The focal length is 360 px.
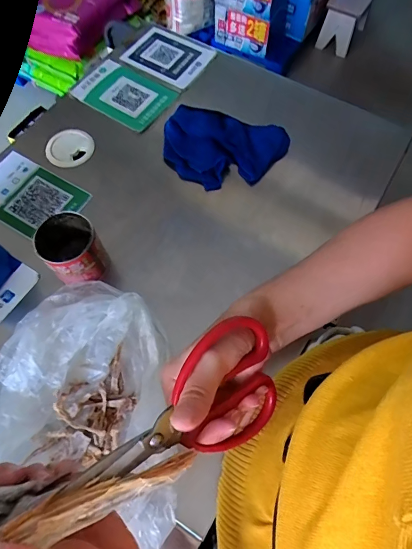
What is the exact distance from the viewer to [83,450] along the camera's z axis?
0.354 metres

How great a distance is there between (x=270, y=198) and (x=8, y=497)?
164.5 centimetres

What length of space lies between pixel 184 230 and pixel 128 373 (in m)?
0.194

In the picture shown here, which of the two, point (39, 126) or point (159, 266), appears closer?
point (159, 266)

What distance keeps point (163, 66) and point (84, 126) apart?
17.8cm

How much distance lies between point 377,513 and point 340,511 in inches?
0.81

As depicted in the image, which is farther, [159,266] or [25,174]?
[25,174]

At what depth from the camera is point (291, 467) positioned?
0.240 meters

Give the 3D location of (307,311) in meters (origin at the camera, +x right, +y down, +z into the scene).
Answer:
(0.086, 0.032, 0.306)

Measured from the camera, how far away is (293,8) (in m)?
1.950

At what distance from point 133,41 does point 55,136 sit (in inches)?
9.65

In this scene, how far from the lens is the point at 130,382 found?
38.7cm

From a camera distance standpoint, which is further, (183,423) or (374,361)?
(374,361)

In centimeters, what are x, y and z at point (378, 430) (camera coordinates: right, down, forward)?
(8.7, 7.9, 18.3)

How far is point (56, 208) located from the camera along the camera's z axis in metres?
0.491

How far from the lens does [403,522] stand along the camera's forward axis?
0.441 feet

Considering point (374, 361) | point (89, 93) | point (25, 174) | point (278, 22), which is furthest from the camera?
point (278, 22)

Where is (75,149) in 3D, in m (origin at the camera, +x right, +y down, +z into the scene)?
(-0.192, -0.184, 0.529)

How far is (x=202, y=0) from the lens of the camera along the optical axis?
1.761 m

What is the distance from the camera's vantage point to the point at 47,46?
1485 mm

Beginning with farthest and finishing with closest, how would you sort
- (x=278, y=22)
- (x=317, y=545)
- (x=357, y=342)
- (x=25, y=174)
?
(x=278, y=22) → (x=25, y=174) → (x=357, y=342) → (x=317, y=545)

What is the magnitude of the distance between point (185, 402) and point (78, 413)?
7.57 inches

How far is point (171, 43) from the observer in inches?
25.00
